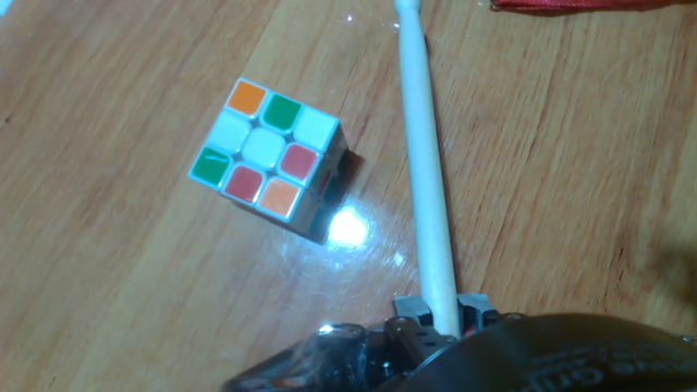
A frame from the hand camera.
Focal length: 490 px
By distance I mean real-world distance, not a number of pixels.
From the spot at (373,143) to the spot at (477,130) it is 0.060 metres.
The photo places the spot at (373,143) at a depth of 0.286 metres.
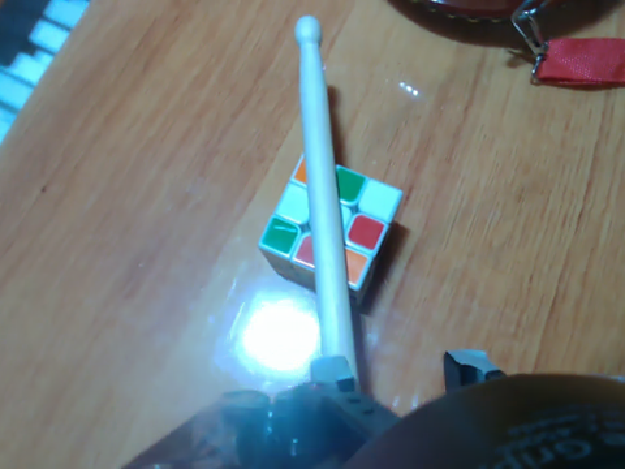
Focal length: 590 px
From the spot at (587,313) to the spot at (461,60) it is 0.166 metres.
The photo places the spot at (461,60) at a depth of 0.368 metres.
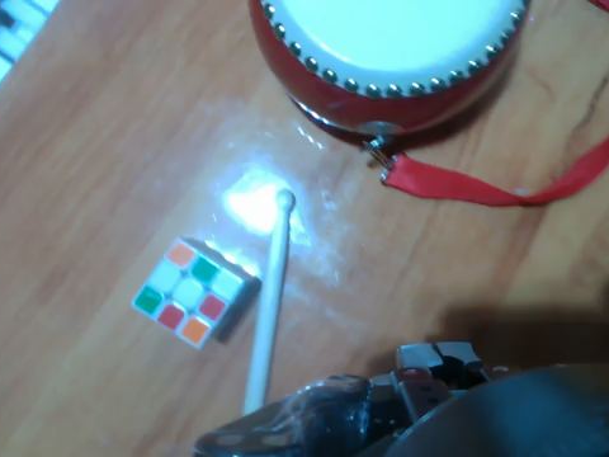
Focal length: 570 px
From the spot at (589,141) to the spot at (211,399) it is 0.368 metres.
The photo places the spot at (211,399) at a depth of 0.466 metres.
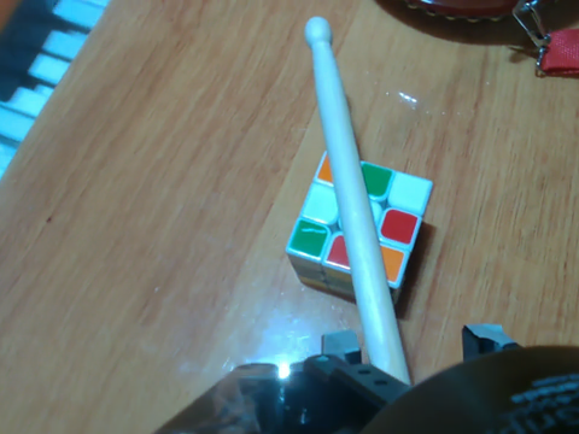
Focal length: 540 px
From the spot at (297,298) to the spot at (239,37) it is 0.179 metres.
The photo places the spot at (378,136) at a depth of 0.327 metres.
